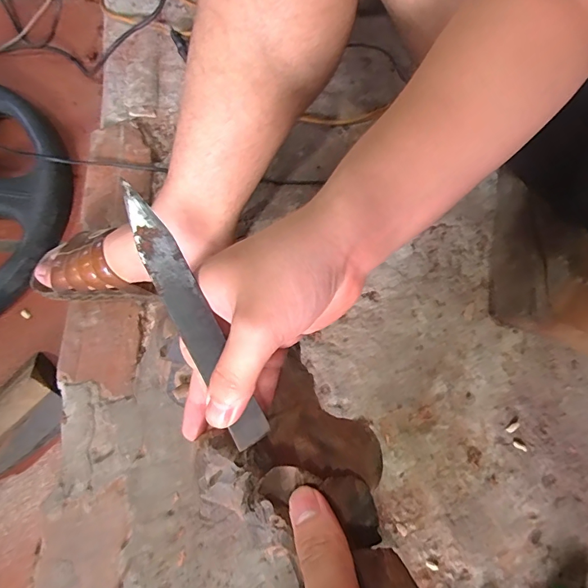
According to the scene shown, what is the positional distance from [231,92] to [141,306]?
11.20 inches

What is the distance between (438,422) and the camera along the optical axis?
487mm

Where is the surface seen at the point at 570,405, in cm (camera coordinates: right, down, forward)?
(34.2, 13.8, 49.1)

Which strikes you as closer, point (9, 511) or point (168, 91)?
point (9, 511)

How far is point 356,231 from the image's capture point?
19.7 centimetres

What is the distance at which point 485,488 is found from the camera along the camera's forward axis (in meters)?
0.462

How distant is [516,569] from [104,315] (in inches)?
22.17

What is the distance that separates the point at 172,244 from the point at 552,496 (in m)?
0.513

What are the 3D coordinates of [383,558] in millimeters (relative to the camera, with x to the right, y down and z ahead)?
(40, 120, 180)

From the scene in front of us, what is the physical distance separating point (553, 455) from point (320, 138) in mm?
513

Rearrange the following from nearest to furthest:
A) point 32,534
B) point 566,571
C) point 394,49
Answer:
point 566,571, point 32,534, point 394,49

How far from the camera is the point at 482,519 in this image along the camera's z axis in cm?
45.6

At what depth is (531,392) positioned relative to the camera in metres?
0.497

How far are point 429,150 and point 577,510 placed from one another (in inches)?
18.72

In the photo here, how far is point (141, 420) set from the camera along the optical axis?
1.490ft

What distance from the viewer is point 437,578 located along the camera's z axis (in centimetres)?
44.3

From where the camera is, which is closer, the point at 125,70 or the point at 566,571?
the point at 566,571

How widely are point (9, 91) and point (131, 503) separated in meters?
0.667

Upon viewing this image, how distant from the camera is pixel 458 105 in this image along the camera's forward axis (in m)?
0.222

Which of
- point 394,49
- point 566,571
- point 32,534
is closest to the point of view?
point 566,571

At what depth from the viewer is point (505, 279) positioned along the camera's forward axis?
1.643 ft

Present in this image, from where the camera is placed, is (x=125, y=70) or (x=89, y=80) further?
(x=89, y=80)

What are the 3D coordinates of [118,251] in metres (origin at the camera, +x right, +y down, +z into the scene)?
(-0.186, -0.045, 0.420)
